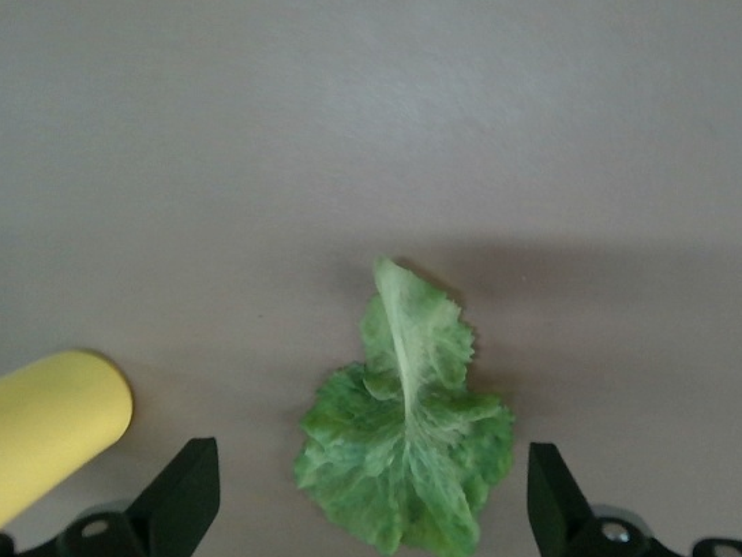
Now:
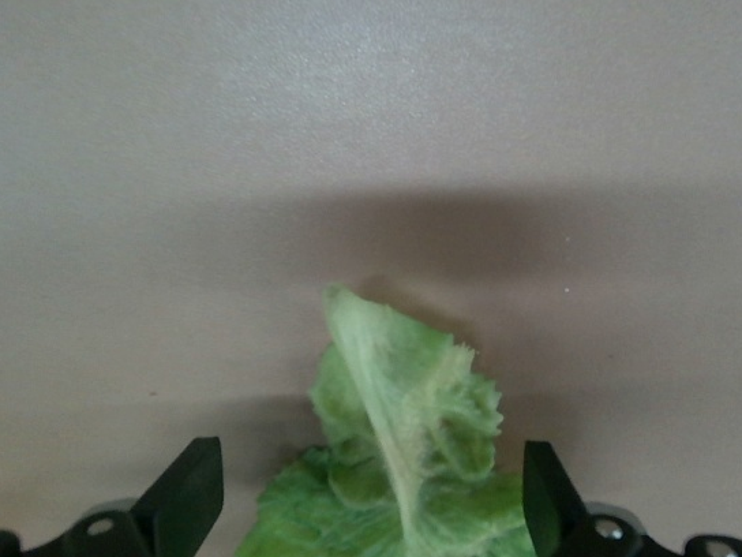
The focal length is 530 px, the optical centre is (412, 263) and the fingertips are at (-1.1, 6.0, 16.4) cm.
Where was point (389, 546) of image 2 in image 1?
[395, 426]
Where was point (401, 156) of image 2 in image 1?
[429, 185]
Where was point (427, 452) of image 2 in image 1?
[425, 366]
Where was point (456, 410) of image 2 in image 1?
[445, 341]
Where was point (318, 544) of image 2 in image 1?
[351, 422]
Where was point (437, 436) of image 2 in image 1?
[432, 356]
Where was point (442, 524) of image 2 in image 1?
[429, 413]
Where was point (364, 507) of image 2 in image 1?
[383, 398]
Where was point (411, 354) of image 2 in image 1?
[420, 300]
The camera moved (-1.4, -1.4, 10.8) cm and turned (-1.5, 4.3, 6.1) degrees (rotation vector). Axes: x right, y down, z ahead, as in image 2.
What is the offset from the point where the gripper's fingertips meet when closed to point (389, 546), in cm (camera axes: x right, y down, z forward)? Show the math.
In image 1: (395, 426)
Lens distortion: small
With the camera's turn undone = (395, 426) rotated by (1.5, -4.3, -6.1) degrees = (372, 415)
Shift in y = 415 - 546 = -131 px
Pixels from centre = 415 - 263 = 152 px
Depth = (focal length * move down - pixels from centre * move ahead) / shift = (530 * (-1.4) - 152 * 10.8) / (-131) = (-742 - 1641.6) / (-131) = -2383.6 / (-131) = 18.2 cm
Right of the camera = (x - centre x) * depth / focal length = (389 - 412) * 18.2 / 530 = -0.8 cm
Down from the camera = (y - centre y) * depth / focal length = (546 - 263) * 18.2 / 530 = 9.7 cm
Offset = (right, down, depth) - fingertips = (-0.8, 9.7, 18.2) - (-1.1, 6.0, 16.4) = (0.3, 3.7, 1.8) cm
If I closed now, would that point be between the fingertips? no
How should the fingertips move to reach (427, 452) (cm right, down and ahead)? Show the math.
In image 1: (425, 366)
Lens distortion: small
With the camera's turn undone = (425, 366) rotated by (1.5, -4.3, -6.1) degrees = (395, 352)
Shift in y = 352 - 452 = -100 px
Pixels from centre = 352 - 263 = 89 px
Depth = (focal length * move down - pixels from centre * move ahead) / shift = (530 * (-1.4) - 89 * 10.8) / (-100) = (-742 - 961.2) / (-100) = -1703.2 / (-100) = 17.0 cm
Right of the camera = (x - centre x) * depth / focal length = (427 - 412) * 17.0 / 530 = 0.5 cm
Down from the camera = (y - centre y) * depth / focal length = (452 - 263) * 17.0 / 530 = 6.1 cm
Offset = (right, down, depth) - fingertips = (0.5, 6.1, 17.0) - (-1.1, 6.0, 16.4) = (1.6, 0.1, 0.6) cm
If I closed now, would that point be between the fingertips? maybe
